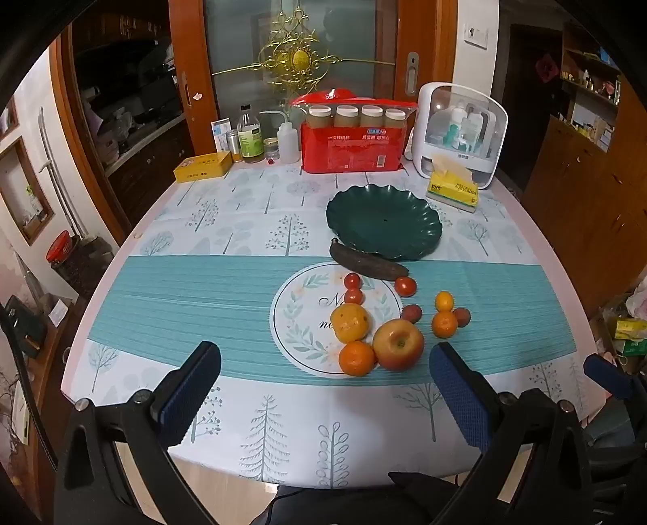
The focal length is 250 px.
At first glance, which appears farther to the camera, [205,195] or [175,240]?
[205,195]

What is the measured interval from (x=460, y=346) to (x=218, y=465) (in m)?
0.381

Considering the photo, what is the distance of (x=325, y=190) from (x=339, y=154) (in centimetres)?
11.4

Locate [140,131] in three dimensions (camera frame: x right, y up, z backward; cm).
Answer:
(-127.4, 99.9, -117.4)

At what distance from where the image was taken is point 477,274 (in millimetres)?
417

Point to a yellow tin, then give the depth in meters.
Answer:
[202,168], 0.661 meters

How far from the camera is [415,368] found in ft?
1.021

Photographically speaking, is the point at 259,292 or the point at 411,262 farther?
the point at 411,262

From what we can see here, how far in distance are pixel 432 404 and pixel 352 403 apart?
11.0 cm

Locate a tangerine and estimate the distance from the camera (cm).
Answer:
(356, 358), 29.3 cm

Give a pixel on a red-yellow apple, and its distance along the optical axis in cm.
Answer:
[398, 343], 28.7 cm

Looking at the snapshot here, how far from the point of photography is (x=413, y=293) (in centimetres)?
39.3

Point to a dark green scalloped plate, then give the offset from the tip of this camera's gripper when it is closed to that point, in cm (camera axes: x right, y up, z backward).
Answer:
[384,226], offset (12.9, 13.2, -36.6)

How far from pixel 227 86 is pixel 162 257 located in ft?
2.021

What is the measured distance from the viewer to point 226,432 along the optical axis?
0.256 m

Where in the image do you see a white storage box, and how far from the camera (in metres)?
(461, 129), 0.553 metres

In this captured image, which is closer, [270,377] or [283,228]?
[270,377]

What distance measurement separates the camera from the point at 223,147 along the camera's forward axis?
2.384 ft

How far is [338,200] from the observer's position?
537 mm

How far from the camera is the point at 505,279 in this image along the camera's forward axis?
406 millimetres

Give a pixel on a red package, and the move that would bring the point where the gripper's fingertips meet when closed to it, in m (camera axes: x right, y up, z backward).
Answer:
[354, 148], offset (0.085, 0.369, -0.466)

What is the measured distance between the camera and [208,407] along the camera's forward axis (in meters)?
0.277

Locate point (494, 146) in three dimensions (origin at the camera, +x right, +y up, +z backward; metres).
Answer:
(0.496, 0.367, -0.517)
